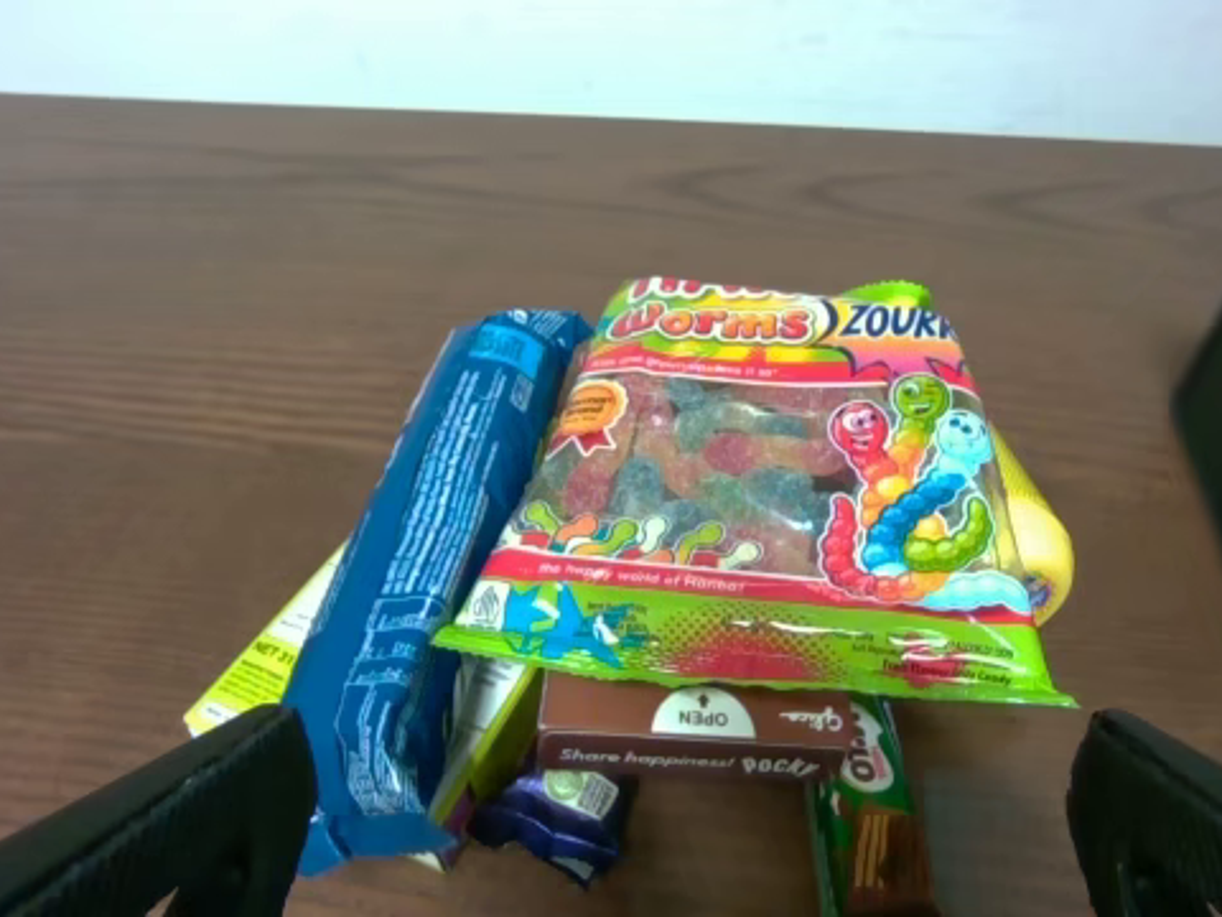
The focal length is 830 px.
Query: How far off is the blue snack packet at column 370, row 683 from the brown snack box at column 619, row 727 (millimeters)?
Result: 57
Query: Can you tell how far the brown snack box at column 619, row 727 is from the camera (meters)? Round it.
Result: 0.19
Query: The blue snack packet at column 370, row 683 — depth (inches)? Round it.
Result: 7
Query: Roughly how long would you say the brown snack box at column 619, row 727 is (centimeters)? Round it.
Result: 7
